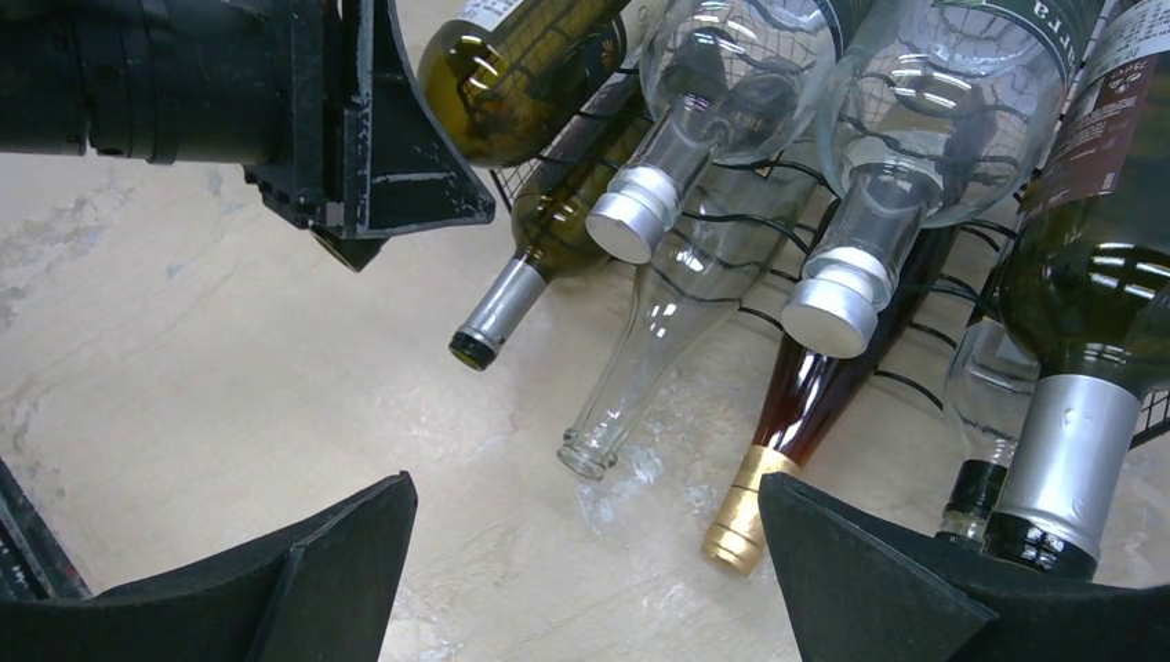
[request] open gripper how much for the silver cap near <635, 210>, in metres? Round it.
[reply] around 0.03 m
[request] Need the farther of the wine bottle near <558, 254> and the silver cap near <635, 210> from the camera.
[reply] the wine bottle
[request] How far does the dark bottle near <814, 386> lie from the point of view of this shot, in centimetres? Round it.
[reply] around 32 cm
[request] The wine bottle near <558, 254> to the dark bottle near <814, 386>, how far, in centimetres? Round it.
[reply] around 17 cm
